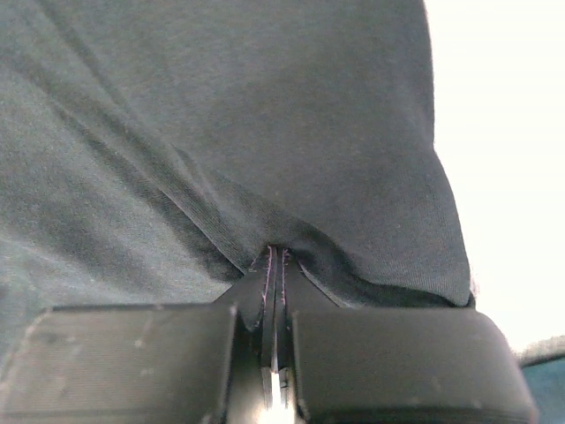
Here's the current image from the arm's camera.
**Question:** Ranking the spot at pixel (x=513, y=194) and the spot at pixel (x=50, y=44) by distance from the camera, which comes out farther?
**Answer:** the spot at pixel (x=513, y=194)

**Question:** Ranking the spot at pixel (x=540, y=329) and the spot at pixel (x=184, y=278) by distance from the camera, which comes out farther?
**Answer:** the spot at pixel (x=540, y=329)

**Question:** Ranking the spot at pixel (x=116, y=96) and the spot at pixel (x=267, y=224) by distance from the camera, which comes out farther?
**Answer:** the spot at pixel (x=267, y=224)

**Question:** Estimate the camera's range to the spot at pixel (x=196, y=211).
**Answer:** 126mm

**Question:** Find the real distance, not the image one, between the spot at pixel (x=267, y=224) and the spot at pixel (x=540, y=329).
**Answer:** 185mm

